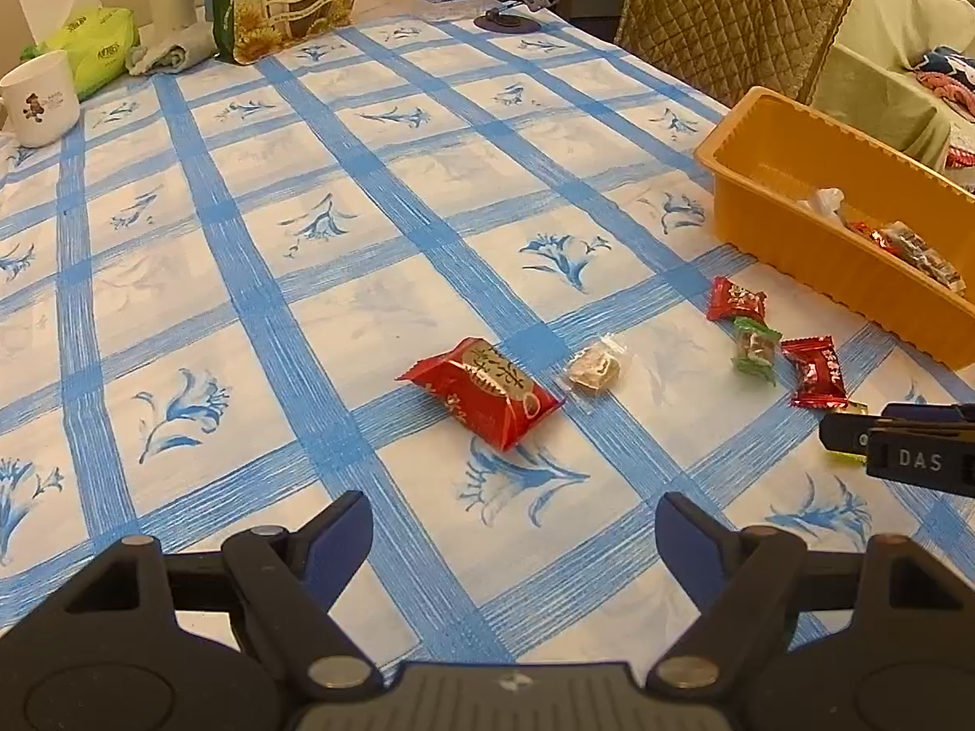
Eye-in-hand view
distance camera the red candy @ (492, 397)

25.8 cm

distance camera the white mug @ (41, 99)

40.6 cm

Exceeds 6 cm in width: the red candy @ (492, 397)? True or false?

False

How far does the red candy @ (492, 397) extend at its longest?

5.3 cm

